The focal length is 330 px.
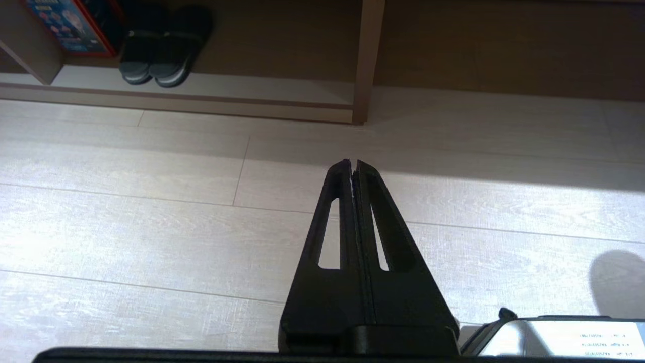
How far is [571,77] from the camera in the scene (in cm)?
88.5

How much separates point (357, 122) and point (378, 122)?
0.057 meters

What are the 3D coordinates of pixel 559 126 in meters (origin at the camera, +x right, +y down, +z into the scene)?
(0.595, -0.145, 0.822)

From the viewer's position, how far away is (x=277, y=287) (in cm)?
67.5

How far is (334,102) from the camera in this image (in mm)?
784

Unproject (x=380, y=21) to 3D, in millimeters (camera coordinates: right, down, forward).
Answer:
(100, -287, 577)

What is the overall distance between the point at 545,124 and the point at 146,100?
1027 mm

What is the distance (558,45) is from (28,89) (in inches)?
57.65

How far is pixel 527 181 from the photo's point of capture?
76.3 cm

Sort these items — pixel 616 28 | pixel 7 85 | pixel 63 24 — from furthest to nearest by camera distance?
pixel 616 28
pixel 7 85
pixel 63 24

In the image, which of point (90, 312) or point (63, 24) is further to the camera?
point (63, 24)

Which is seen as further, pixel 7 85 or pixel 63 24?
pixel 7 85

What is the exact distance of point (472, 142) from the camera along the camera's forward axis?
81.1 centimetres

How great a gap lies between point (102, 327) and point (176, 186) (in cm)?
32.7

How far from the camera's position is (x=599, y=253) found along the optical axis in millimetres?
686

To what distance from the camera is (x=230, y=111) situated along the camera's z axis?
849 millimetres

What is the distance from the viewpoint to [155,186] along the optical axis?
78.6 centimetres

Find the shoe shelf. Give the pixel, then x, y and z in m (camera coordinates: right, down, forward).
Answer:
(252,91), at (-0.178, -0.230, 0.809)
